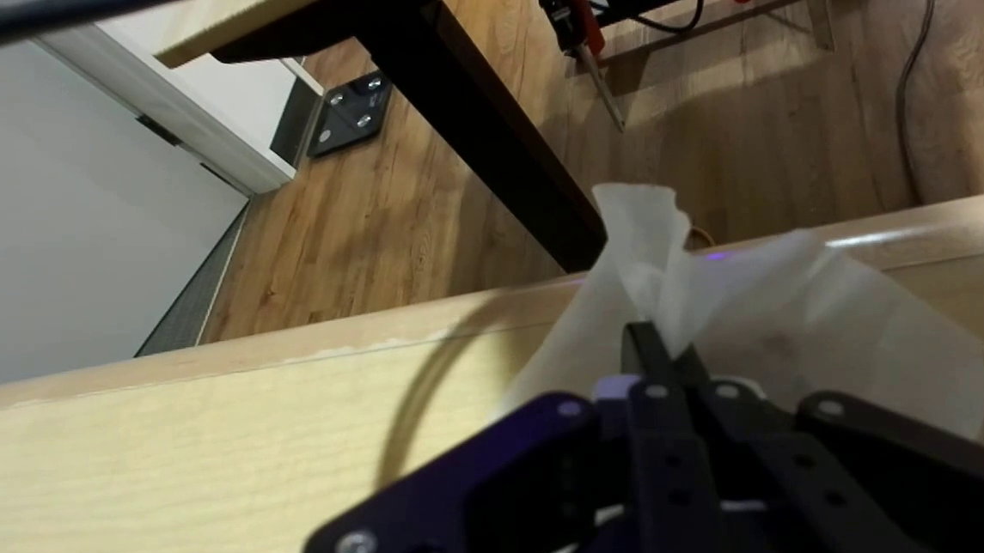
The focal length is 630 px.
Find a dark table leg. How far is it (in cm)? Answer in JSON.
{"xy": [415, 39], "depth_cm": 59.6}
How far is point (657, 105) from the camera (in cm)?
132.7
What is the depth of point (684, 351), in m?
0.152
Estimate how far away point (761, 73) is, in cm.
123.3
